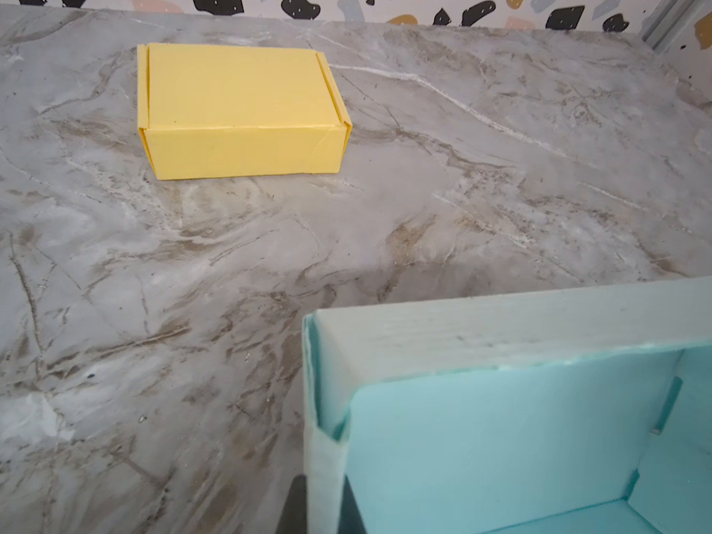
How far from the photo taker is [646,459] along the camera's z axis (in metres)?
0.155

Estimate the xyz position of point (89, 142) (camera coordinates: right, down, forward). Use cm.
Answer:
(-21.6, -9.4, 27.4)

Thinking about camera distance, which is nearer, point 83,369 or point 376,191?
point 83,369

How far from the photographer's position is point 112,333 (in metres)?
0.199

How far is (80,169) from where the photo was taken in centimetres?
25.8

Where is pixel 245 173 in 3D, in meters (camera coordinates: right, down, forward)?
(-0.091, -0.070, 0.287)

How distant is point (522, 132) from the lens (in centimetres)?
41.1

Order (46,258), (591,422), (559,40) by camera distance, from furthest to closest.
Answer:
1. (559,40)
2. (46,258)
3. (591,422)

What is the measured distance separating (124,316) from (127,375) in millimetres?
37

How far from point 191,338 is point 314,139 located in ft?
0.547

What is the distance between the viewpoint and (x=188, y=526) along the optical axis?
6.26 inches

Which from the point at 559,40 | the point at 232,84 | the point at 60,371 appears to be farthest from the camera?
the point at 559,40

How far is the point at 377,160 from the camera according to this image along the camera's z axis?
1.106ft

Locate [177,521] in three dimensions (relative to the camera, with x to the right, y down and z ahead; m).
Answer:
(-0.088, 0.117, 0.159)

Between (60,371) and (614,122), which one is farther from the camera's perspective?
(614,122)

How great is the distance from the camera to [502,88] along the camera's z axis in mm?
454

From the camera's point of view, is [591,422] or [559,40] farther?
[559,40]

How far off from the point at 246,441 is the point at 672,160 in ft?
1.688

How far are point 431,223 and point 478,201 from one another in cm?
5.7

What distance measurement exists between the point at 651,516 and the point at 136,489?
0.759ft

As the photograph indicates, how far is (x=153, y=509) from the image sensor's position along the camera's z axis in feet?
0.521

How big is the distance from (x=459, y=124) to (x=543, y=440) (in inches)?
12.82

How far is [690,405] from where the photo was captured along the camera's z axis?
0.469 feet
